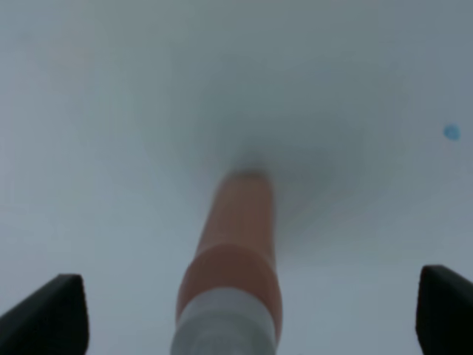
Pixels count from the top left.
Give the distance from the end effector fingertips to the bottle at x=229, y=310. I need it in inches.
0.3

